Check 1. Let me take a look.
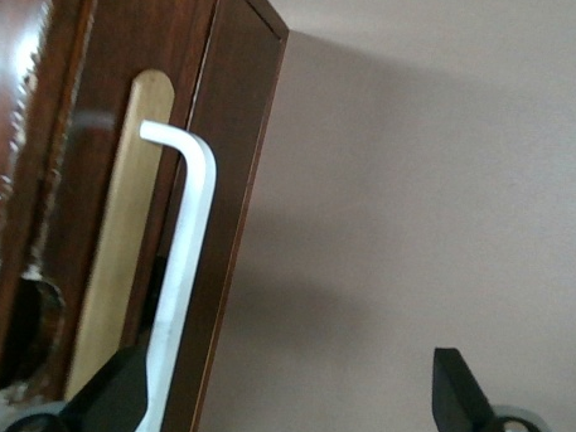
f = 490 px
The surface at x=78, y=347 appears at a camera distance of 194 mm.
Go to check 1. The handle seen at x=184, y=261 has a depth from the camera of 191 mm.
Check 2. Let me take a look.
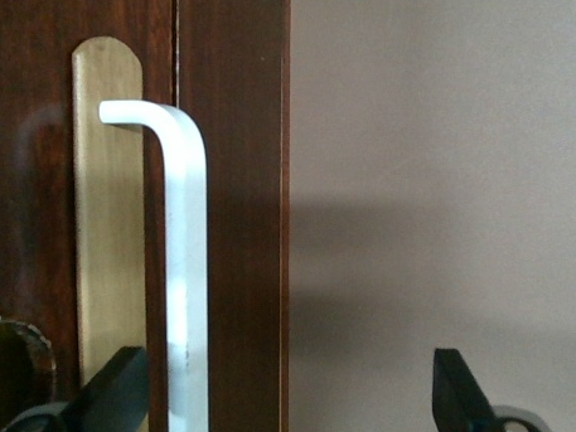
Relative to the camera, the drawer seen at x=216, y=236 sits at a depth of 230 mm.
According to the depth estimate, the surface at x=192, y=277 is 154 mm from the camera.
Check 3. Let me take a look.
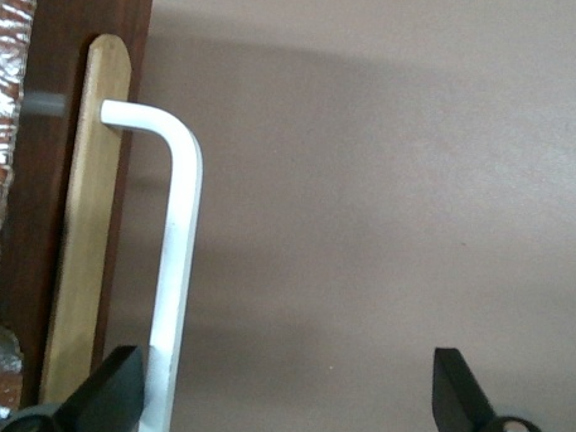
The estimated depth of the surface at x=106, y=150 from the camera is 155 mm.
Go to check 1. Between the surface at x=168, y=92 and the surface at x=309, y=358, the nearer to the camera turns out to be the surface at x=168, y=92.
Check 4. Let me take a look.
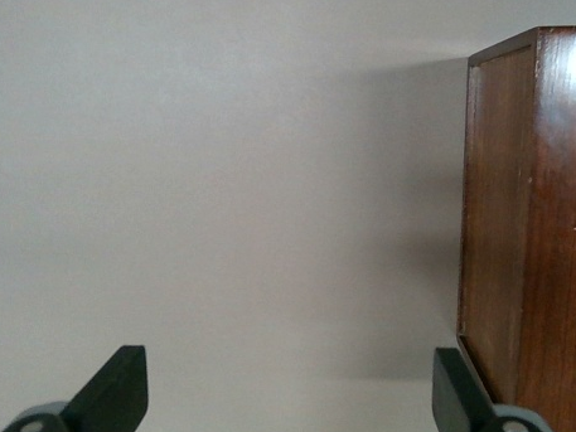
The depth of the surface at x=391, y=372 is 632 mm.
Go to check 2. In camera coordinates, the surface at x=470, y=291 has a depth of 266 mm.
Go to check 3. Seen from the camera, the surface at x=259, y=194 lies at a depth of 297 mm.
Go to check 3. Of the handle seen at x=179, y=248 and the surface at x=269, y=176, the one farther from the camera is the surface at x=269, y=176.
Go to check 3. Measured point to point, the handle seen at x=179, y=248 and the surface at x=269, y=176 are 152 mm apart.
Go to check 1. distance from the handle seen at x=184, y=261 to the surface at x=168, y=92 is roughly 72 mm
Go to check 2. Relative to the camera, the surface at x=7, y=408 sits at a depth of 141 mm.
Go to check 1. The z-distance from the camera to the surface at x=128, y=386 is 141 mm.
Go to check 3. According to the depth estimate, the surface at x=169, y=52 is 300 mm from the camera.
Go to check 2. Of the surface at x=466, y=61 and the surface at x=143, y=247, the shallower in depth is the surface at x=143, y=247.
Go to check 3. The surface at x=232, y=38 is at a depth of 297 mm.
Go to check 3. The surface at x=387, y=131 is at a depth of 290 mm.
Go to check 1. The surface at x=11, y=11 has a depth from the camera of 146 mm.
